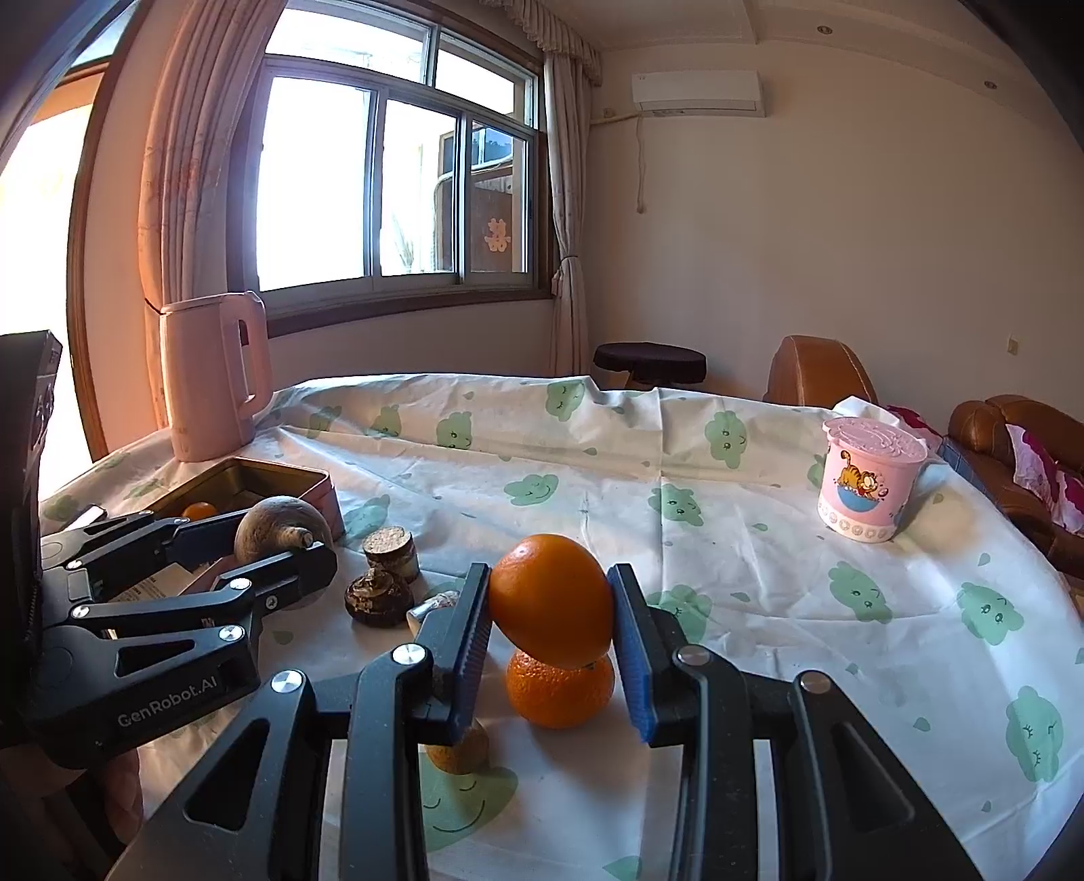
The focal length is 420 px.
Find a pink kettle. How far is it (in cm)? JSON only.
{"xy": [212, 399], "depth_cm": 40.8}
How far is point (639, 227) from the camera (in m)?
2.179
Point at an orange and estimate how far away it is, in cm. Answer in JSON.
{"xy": [551, 600], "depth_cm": 10.0}
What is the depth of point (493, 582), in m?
0.107
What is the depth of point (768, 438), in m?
0.381
